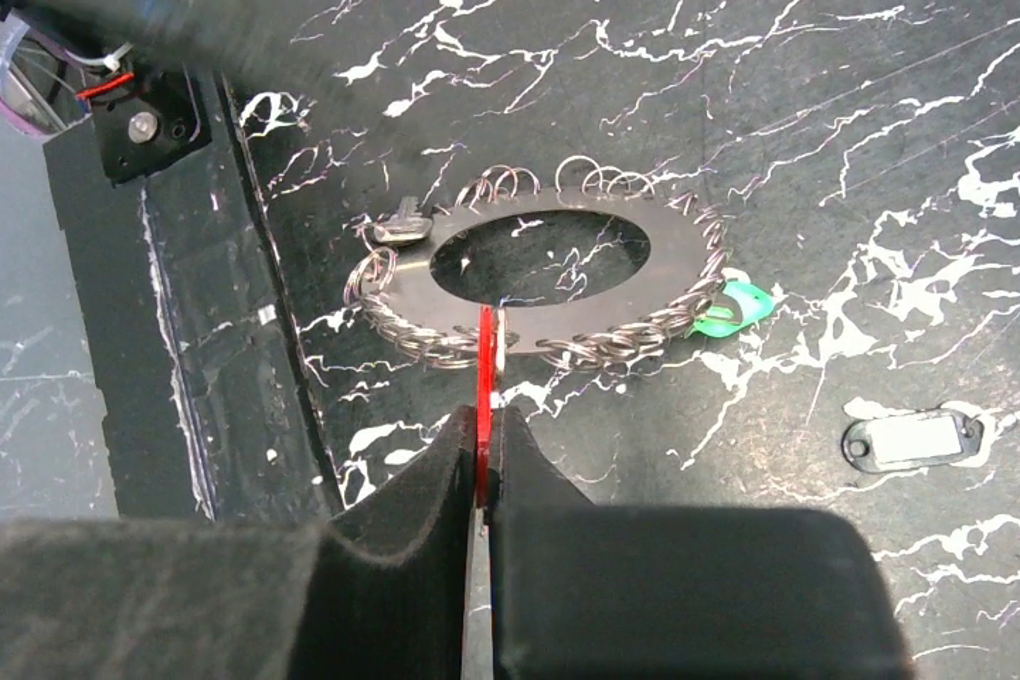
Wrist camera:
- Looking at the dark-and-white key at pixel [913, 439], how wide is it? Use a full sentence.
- Measured across, the dark-and-white key at pixel [913, 439] comes to 0.9 inches.
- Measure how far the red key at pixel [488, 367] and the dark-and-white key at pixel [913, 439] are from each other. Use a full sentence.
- The distance from the red key at pixel [488, 367] to the dark-and-white key at pixel [913, 439] is 7.7 inches.
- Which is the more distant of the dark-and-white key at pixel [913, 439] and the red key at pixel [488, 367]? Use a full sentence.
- As for the dark-and-white key at pixel [913, 439] and the red key at pixel [488, 367], the farther away is the dark-and-white key.
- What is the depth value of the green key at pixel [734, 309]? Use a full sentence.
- The distance between the camera and the green key at pixel [734, 309] comes out to 10.5 inches.
